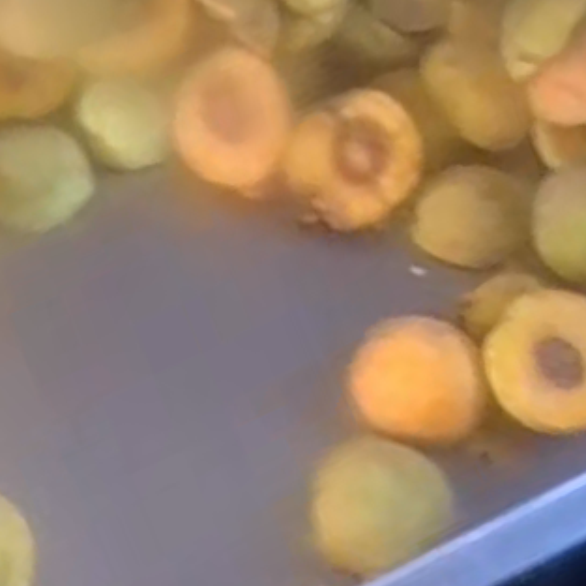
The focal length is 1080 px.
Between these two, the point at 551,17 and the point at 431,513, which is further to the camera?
the point at 551,17

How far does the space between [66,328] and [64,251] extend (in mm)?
37

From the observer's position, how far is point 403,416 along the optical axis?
0.47 m

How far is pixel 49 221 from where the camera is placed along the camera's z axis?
20.39 inches

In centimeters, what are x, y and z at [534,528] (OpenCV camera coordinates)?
(9.2, 9.0, 41.5)

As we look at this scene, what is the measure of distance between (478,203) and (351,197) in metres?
0.06

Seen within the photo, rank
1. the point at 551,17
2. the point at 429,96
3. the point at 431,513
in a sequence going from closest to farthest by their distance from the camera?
the point at 431,513, the point at 551,17, the point at 429,96

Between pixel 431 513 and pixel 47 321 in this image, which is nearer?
pixel 431 513

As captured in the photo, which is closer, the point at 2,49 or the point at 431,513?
the point at 431,513

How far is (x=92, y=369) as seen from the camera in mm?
508

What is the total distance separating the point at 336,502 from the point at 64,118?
0.771 feet

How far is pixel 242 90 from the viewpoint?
52.6cm

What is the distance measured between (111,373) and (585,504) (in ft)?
0.73

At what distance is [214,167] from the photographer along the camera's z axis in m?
0.54

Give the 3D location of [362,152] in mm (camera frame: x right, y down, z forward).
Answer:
(32, -66, 516)

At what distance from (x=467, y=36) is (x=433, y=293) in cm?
12.2

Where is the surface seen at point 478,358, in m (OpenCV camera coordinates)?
(0.080, 0.029, 0.473)

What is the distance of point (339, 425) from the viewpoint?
494 mm

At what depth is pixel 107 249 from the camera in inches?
20.69

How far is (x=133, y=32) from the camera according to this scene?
52.2 centimetres

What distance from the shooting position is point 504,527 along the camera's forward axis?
1.377ft

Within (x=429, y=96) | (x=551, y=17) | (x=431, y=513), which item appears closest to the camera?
(x=431, y=513)
